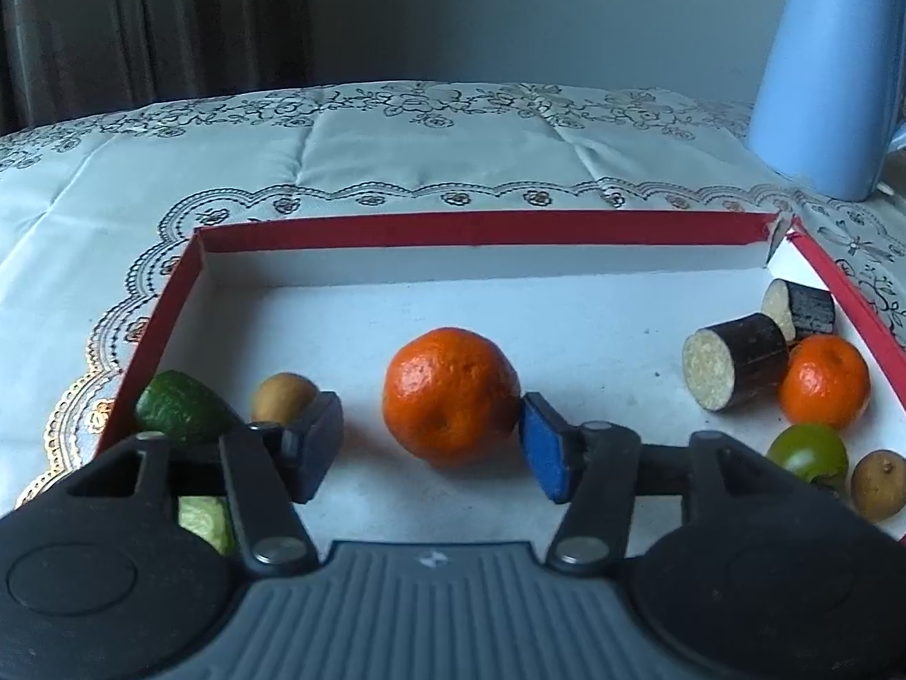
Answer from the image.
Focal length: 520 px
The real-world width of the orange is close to four centimetres.
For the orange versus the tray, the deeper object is the tray.
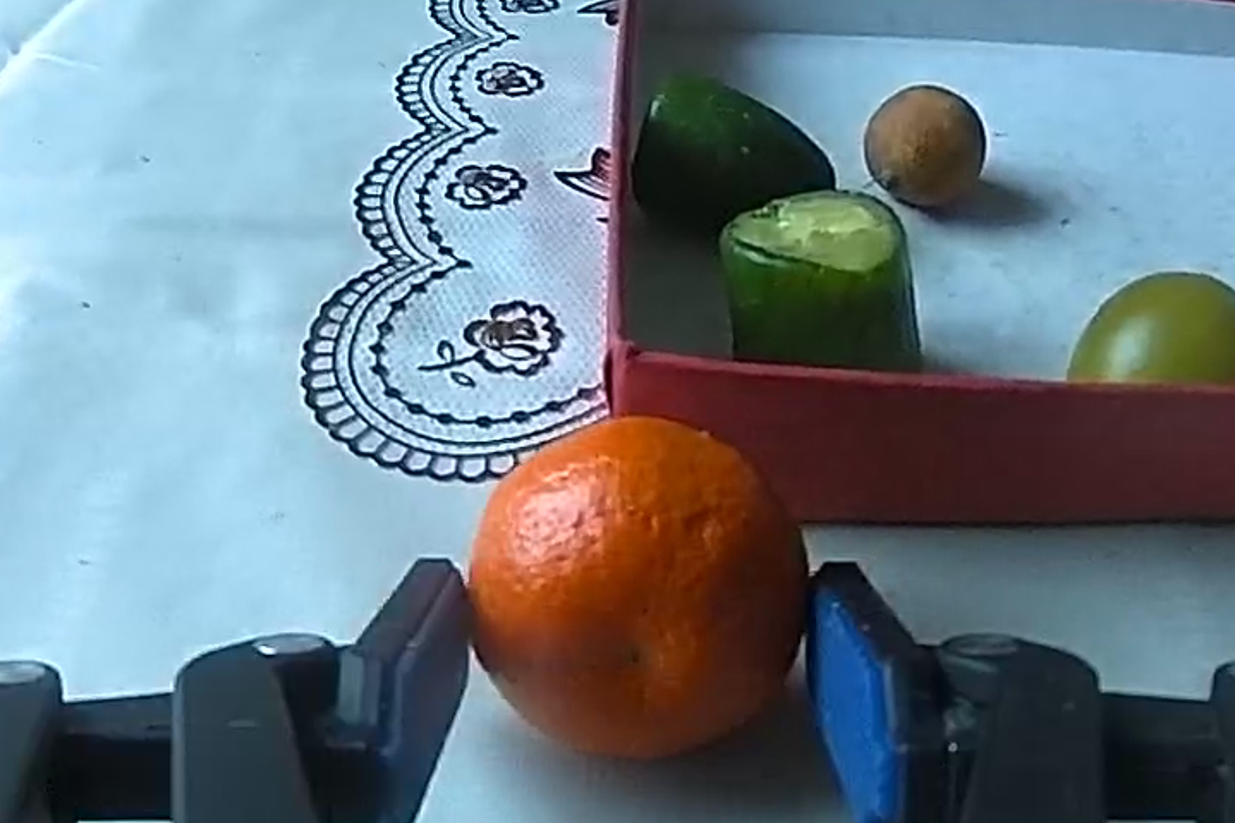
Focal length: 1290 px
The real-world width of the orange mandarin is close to four centimetres.
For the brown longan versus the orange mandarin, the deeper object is the brown longan.
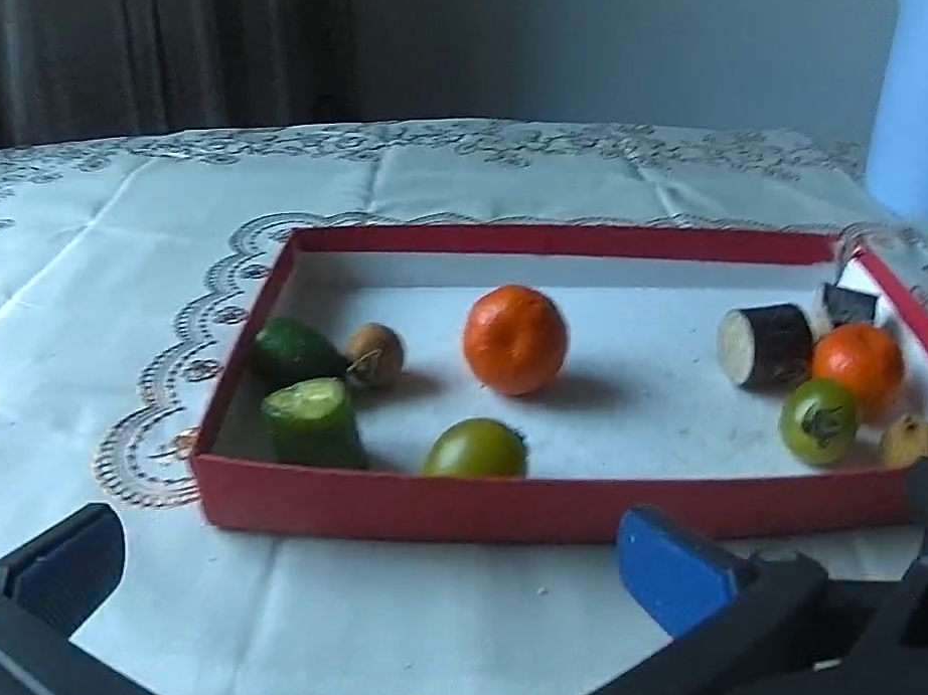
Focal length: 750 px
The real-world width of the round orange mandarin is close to four centimetres.
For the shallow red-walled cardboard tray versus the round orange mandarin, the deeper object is the round orange mandarin.
